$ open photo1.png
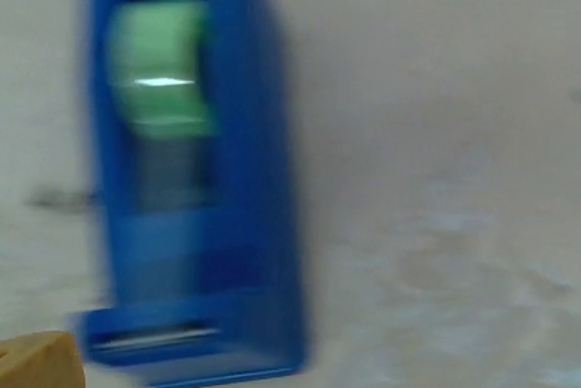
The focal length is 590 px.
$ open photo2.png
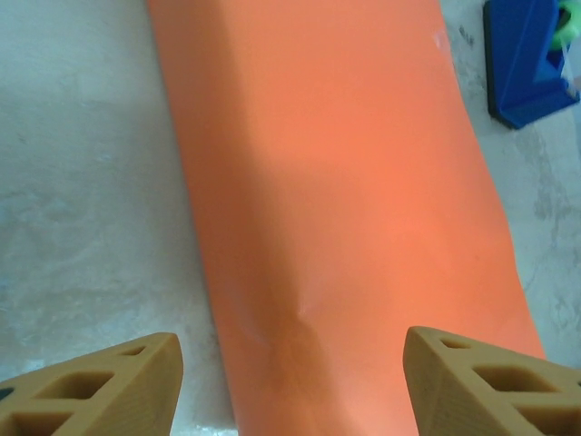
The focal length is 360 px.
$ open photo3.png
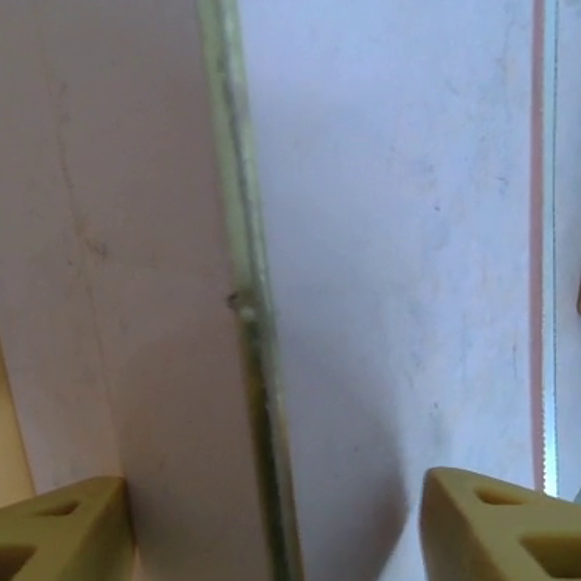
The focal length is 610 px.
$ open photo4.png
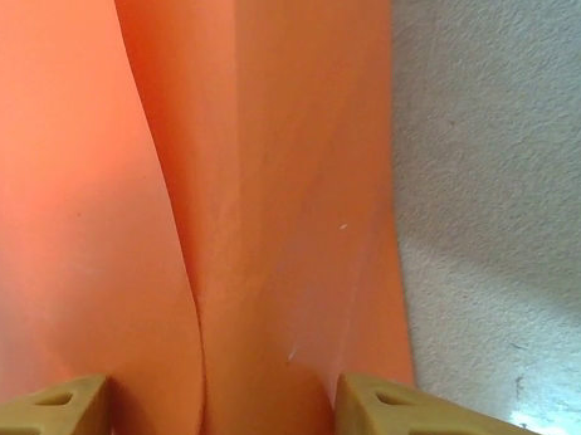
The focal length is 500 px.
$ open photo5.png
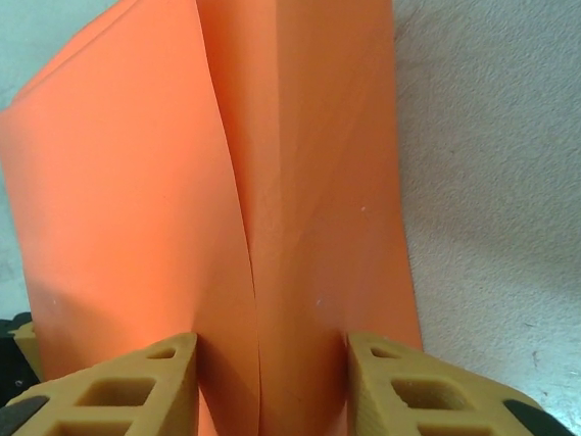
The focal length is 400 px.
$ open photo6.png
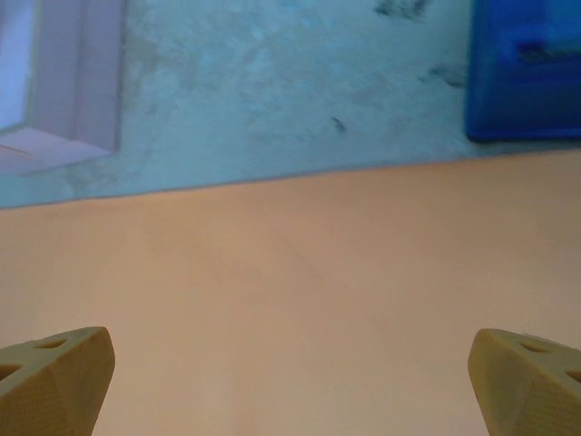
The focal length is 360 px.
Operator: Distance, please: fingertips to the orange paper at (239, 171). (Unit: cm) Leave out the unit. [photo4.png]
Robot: 4.3
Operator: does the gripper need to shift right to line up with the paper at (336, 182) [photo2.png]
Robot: Yes.
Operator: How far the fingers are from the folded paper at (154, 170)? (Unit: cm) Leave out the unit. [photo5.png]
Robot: 5.0
